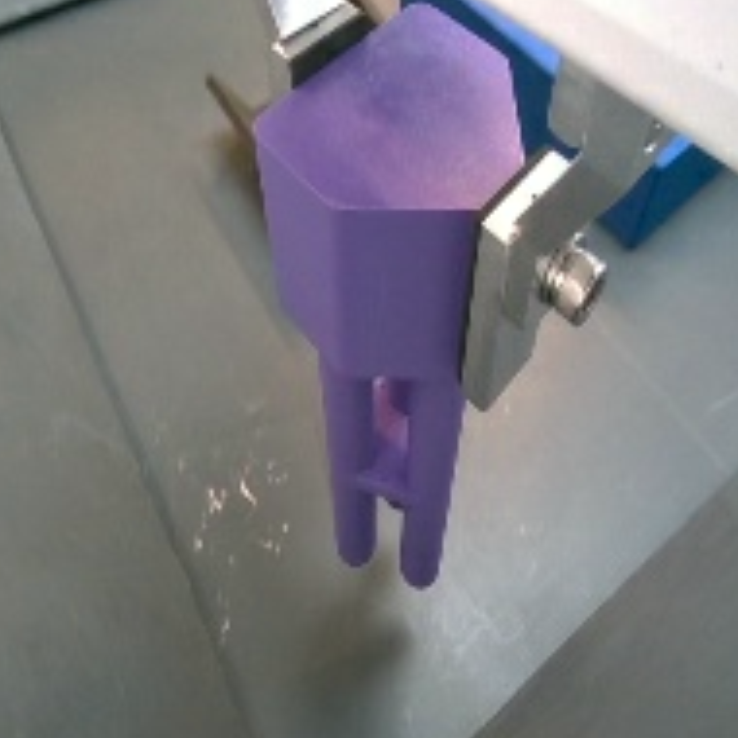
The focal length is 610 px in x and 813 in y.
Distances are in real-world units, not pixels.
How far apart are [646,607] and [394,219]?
0.643ft

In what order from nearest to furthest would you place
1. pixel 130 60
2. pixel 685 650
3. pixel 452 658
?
pixel 685 650 < pixel 452 658 < pixel 130 60

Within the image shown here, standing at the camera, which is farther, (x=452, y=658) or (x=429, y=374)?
(x=452, y=658)

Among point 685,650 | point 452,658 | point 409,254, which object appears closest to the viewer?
point 409,254

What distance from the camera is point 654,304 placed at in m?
0.356

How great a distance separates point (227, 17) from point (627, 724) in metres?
0.457

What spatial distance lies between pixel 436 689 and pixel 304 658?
0.188 ft

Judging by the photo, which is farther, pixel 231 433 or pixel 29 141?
pixel 29 141

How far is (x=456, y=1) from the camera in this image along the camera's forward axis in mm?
419

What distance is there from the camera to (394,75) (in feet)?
0.452

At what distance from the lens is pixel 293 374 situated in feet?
1.073

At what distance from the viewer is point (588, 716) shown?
217 millimetres

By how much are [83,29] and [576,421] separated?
0.425m

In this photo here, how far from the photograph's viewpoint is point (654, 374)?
33.2cm

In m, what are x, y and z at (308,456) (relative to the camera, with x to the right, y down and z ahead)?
(-0.030, 0.033, 0.305)

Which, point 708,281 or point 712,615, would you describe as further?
point 708,281

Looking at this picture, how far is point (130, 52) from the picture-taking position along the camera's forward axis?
1.510ft

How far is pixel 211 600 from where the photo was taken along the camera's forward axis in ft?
0.884

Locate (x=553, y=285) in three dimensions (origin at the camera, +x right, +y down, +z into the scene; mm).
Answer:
(34, -11, 111)

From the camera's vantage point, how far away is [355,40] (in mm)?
144

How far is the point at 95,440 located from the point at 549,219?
0.235 m

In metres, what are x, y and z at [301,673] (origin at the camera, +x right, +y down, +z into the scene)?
(-0.029, 0.098, 0.256)

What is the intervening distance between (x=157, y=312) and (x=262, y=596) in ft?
0.473
